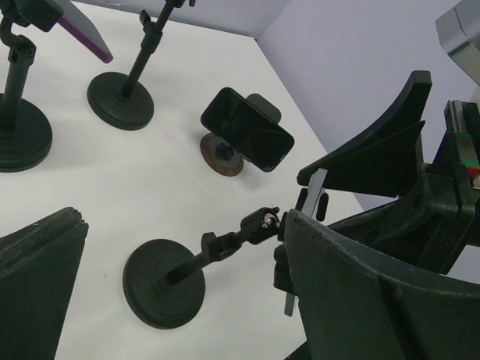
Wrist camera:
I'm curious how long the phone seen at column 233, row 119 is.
~14.9 centimeters
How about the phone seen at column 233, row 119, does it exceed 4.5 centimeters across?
Yes
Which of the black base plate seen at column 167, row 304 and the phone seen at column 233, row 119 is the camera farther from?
The phone
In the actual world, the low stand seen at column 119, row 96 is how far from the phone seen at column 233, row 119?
~18.8 centimeters
